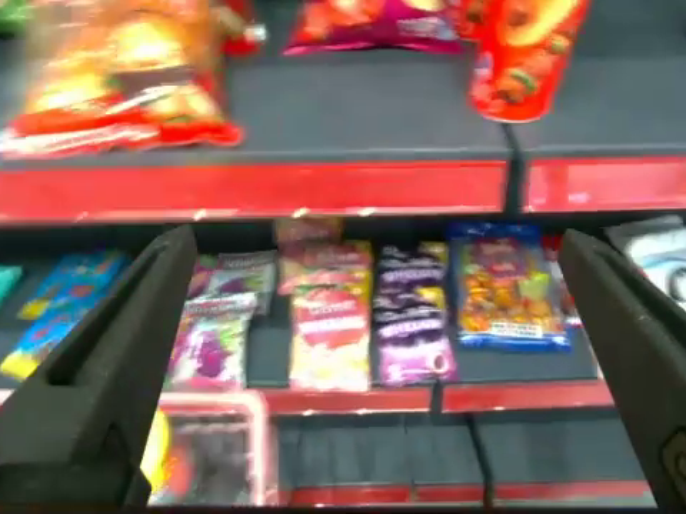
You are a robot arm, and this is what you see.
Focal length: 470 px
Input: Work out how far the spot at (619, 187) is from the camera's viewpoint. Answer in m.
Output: 0.35 m
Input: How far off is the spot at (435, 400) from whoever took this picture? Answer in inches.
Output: 27 in
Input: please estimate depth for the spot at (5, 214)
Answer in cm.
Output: 37 cm
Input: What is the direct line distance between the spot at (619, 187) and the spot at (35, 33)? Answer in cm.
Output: 47 cm
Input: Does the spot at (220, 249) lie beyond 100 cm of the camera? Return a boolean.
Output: False
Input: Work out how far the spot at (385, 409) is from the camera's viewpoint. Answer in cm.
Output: 68 cm
